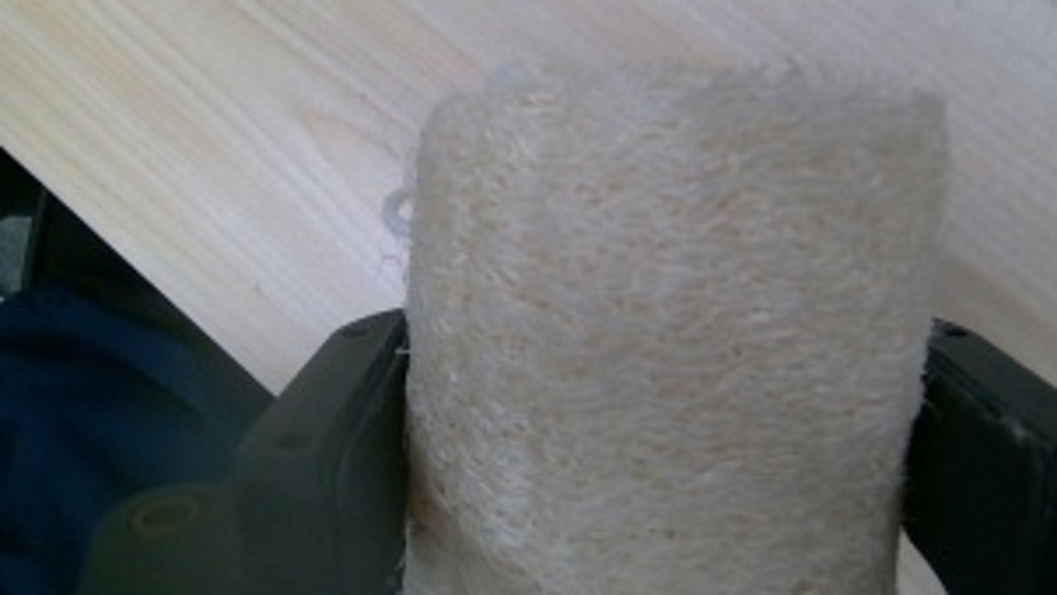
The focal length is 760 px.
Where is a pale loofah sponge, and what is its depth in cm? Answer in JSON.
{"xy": [677, 218], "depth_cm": 6.5}
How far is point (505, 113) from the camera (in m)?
0.07
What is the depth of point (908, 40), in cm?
13.6
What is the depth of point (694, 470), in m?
0.07
